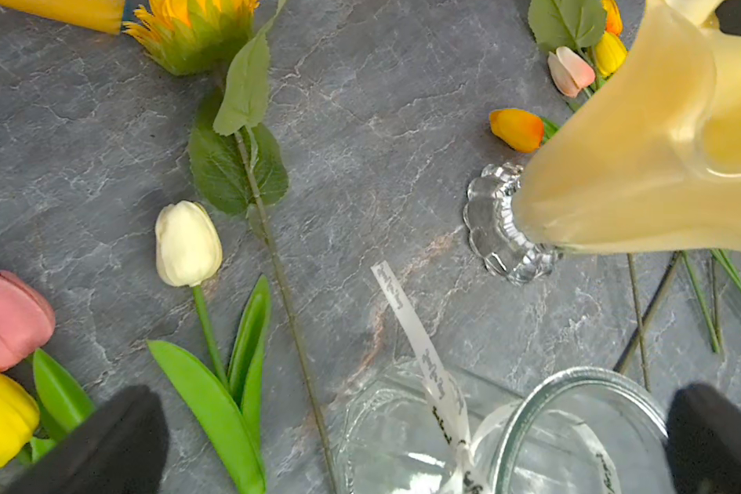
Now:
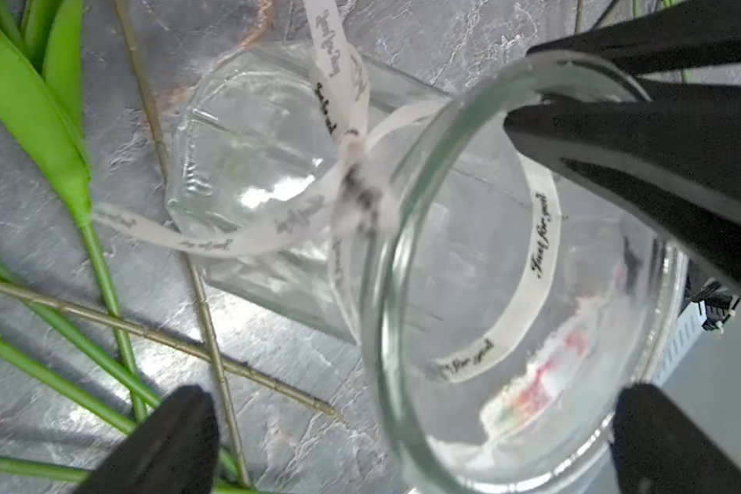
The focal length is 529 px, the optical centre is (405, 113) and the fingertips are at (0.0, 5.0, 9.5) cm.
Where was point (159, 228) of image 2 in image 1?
out of view
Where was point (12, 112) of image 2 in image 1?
[224, 444]
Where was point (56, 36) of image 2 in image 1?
[249, 381]
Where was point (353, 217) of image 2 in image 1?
out of view
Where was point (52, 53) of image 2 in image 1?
[246, 393]
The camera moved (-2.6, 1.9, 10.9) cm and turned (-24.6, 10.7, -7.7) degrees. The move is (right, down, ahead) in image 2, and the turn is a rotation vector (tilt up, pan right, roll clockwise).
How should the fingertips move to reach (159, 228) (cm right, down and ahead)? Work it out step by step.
Same point in image 1: out of view, so can't triangulate
Depth by eye ≈ 22.8 cm
Right of the camera ≈ -10.6 cm
Down from the camera ≈ 4.6 cm
Offset = (right, down, depth) − fingertips = (-10.6, 4.6, 22.8) − (0.0, 5.0, 9.5) = (-10.6, -0.4, 13.3) cm
Would the fingertips close on that exact spot? no
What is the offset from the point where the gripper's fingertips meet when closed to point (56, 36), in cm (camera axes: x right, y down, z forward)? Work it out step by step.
Same point in image 1: (249, 381)
Lens distortion: small
Corrected for the turn = (249, 381) rotated by (24.6, -10.7, 7.7) degrees = (137, 116)
Parallax in x = 137 − 56 = 81 px
Pixels from centre = 137 − 405 = -268 px
Depth = (focal length × move right − pixels from centre × move ahead) / parallax = (529 × (-2.6) − (-268) × 10.9) / 81 = (-1375.4 − (-2921.2)) / 81 = 1545.8 / 81 = 19.1 cm
Right of the camera ≈ -12.7 cm
Down from the camera ≈ -2.6 cm
Offset = (right, down, depth) − fingertips = (-12.7, -2.6, 19.1) − (0.0, 5.0, 9.5) = (-12.7, -7.6, 9.6) cm
Would the fingertips close on that exact spot? no
